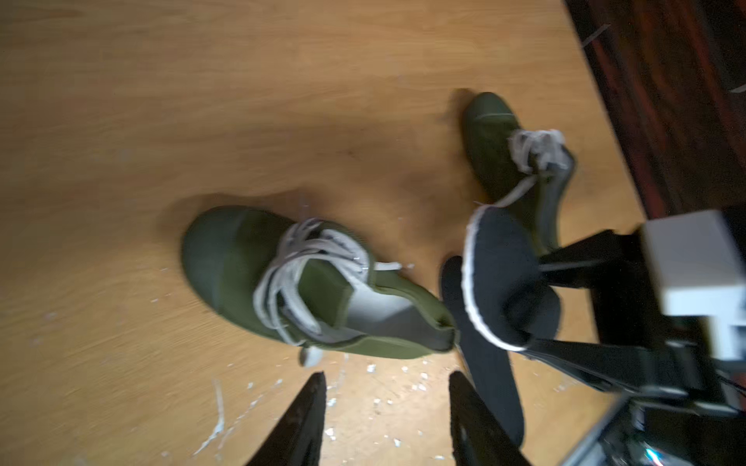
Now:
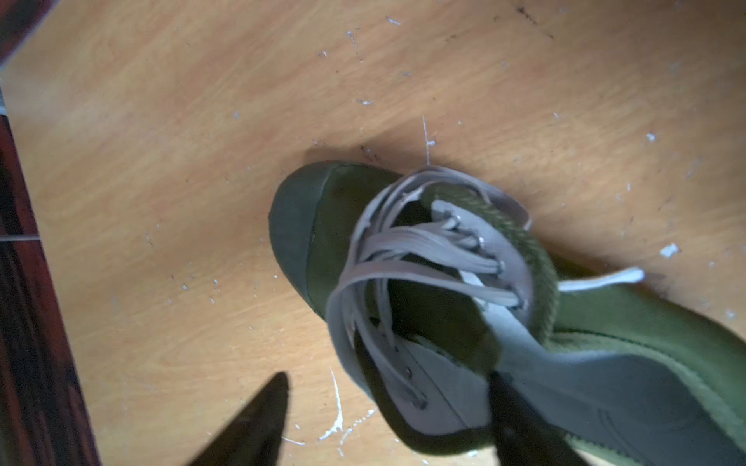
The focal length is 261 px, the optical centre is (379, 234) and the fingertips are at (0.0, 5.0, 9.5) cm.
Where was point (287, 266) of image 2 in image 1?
[198, 277]
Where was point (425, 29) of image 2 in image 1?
[303, 144]
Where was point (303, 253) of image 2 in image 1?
[218, 266]
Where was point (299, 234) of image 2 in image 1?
[215, 253]
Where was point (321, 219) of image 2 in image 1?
[237, 242]
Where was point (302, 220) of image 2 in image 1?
[219, 243]
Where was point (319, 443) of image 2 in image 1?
[192, 459]
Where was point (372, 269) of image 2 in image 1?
[303, 256]
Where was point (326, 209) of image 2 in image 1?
[242, 235]
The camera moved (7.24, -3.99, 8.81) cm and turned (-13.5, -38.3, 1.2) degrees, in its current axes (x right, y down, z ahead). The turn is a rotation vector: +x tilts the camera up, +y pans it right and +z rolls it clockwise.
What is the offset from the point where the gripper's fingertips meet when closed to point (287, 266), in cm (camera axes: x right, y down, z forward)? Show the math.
Match in image 1: (198, 277)
Lens distortion: small
With the camera's turn undone = (198, 277) rotated by (13.5, 38.3, -1.2) degrees = (397, 212)
Parallax in x = 397 - 287 = 110 px
Pixels from centre = 397 - 379 = 18 px
Depth = (focal length · move right - pixels from centre · move ahead) / parallax = (261 · 7.24 - 18 · 8.81) / 110 = (1889.64 - 158.58) / 110 = 1731.06 / 110 = 15.7 cm
Right of the camera = (x - centre x) · depth / focal length = (287 - 379) · 15.7 / 261 = -5.5 cm
Down from the camera = (y - centre y) · depth / focal length = (266 - 234) · 15.7 / 261 = 1.9 cm
Offset = (right, down, depth) - fingertips = (-5.5, 1.9, 15.7) - (0.0, 5.0, 9.5) = (-5.5, -3.1, 6.2) cm
Would closing now pinch that exact spot? no
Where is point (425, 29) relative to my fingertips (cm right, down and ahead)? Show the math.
Match in image 1: (303, 144)
Lens distortion: small
With the camera's turn undone = (303, 144) rotated by (13.5, 38.3, -1.2) degrees = (484, 61)
Parallax in x = 484 - 425 = 59 px
Pixels from centre = 484 - 379 = 105 px
Depth = (focal length · move right - pixels from centre · move ahead) / parallax = (261 · 7.24 - 105 · 8.81) / 59 = (1889.64 - 925.05) / 59 = 964.59 / 59 = 16.3 cm
Right of the camera ≈ 2.9 cm
Down from the camera ≈ -12.0 cm
Offset = (right, down, depth) - fingertips = (2.9, -12.0, 16.3) - (0.0, 5.0, 9.5) = (2.9, -17.0, 6.8) cm
Would closing now pinch that exact spot? no
